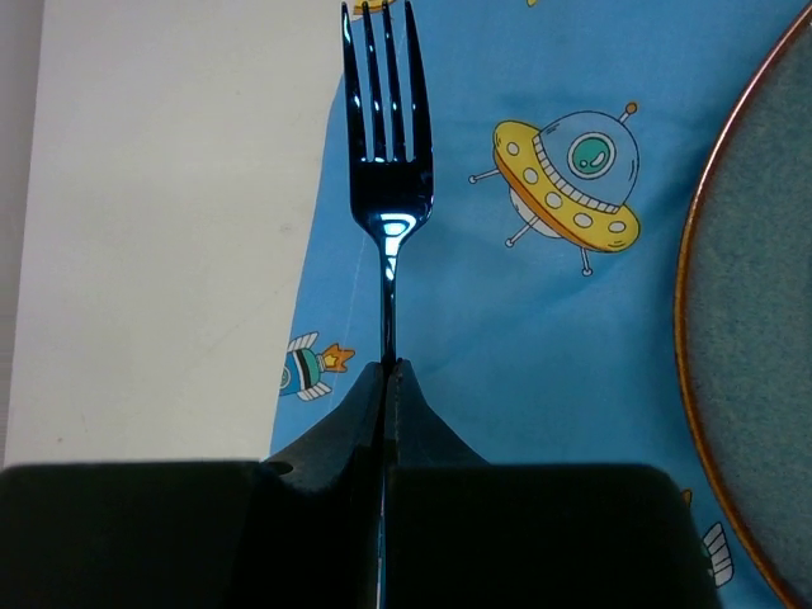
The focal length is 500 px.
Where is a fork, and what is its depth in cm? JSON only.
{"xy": [390, 184], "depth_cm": 14.2}
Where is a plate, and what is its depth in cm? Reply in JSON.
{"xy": [742, 307], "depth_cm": 12.7}
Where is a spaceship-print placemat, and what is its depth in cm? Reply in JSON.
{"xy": [579, 111], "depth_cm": 16.0}
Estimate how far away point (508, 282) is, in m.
0.173
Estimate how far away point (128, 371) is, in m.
0.285
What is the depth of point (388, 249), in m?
0.145
